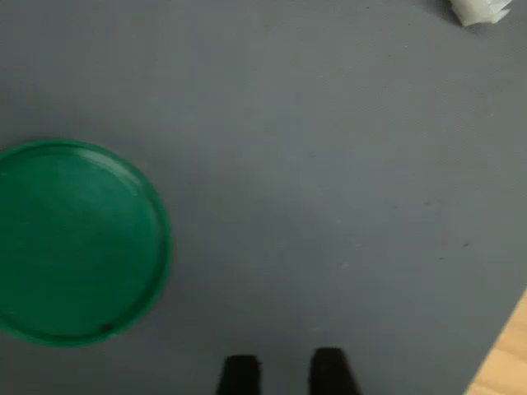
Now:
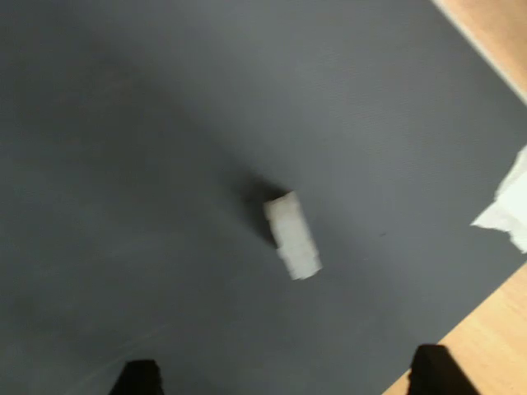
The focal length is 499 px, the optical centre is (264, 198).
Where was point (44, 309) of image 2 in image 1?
[251, 146]
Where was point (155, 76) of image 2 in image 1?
out of view
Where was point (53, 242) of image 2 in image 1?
[247, 71]
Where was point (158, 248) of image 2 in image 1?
[342, 55]
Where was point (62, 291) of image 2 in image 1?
[264, 122]
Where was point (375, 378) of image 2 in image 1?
out of view
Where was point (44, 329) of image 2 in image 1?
[254, 167]
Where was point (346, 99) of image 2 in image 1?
out of view
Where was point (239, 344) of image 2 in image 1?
[439, 141]
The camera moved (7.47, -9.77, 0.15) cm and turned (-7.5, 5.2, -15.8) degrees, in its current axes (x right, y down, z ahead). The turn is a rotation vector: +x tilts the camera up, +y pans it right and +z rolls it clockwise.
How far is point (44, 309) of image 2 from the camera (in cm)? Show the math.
Same point in image 1: (251, 146)
Lens distortion: small
With the camera's turn undone = (251, 146) rotated by (7.5, -5.2, 15.8) degrees = (229, 71)
Disparity in y = 71 - 309 = -238 px
Pixels from centre = 71 - 198 = -127 px
Depth = (focal length · move down - pixels from centre · move ahead) / disparity = (499 · (-9.77) - (-127) · 0.15) / (-238) = (-4875.23 - (-19.05)) / (-238) = -4856.18 / (-238) = 20.4 cm
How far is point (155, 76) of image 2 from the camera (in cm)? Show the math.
Same point in image 1: out of view, so can't triangulate
Depth by eye ≈ 17.9 cm
